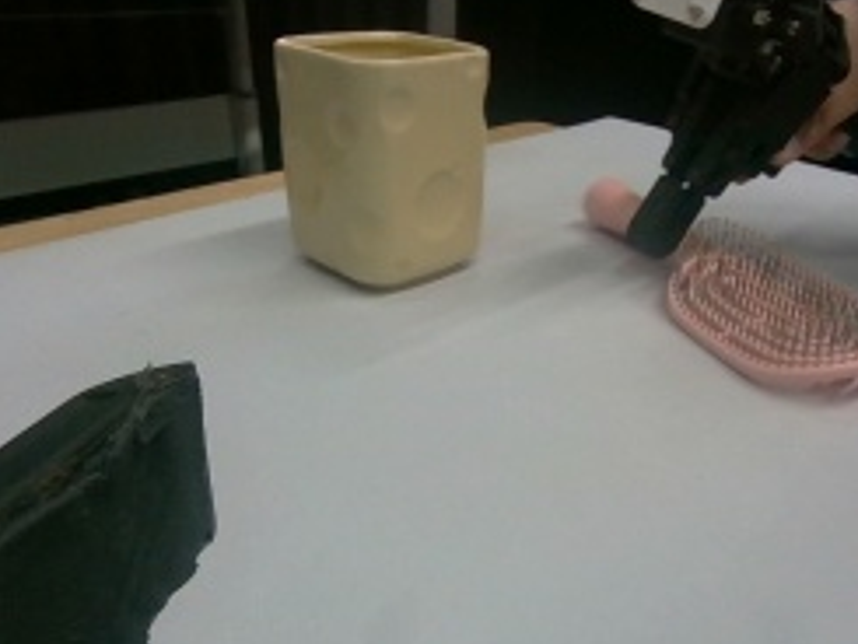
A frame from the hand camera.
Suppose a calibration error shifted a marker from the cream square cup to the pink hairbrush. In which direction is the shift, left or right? right
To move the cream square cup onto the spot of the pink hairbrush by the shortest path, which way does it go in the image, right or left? right
